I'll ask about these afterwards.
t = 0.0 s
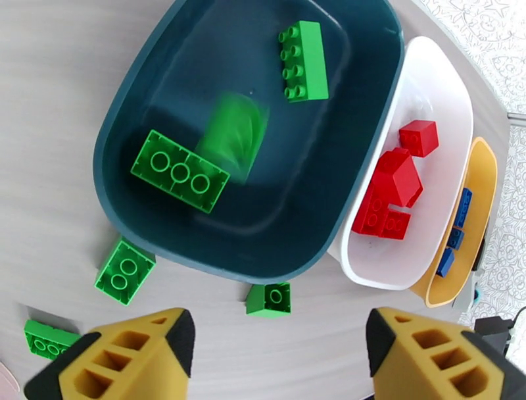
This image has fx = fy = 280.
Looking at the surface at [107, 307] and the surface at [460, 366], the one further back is the surface at [107, 307].
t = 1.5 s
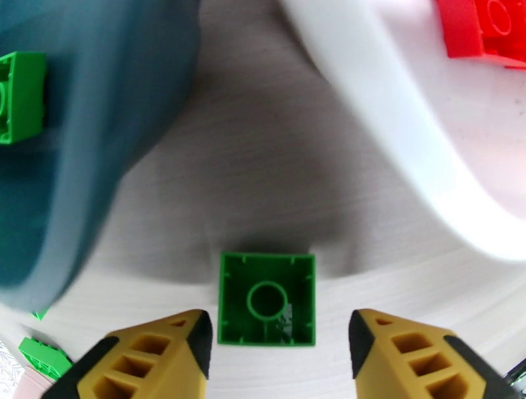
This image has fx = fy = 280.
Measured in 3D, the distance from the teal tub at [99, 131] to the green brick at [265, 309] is 77 millimeters.
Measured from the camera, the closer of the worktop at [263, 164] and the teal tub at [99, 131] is the teal tub.
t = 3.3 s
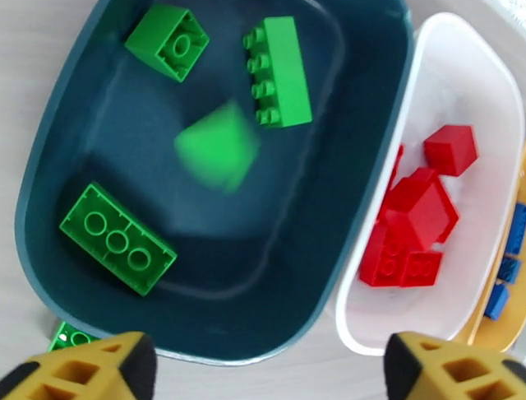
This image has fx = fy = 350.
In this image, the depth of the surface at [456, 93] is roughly 268 millimeters.
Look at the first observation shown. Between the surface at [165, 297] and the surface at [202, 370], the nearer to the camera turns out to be the surface at [165, 297].
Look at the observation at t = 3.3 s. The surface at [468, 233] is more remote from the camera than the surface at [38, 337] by 86 millimeters.
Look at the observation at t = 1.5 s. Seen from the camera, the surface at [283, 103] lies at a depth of 80 millimeters.
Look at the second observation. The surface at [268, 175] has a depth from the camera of 87 millimeters.
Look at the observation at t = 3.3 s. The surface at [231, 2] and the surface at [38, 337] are 260 millimeters apart.
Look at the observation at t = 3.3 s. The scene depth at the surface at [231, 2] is 194 millimeters.
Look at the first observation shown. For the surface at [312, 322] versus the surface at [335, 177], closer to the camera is the surface at [335, 177].
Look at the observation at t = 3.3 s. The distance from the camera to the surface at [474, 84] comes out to 248 millimeters.
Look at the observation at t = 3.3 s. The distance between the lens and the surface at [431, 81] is 261 millimeters.
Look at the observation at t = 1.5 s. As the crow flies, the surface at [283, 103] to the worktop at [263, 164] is 20 millimeters.
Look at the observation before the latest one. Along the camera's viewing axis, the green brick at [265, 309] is 87 millimeters out.
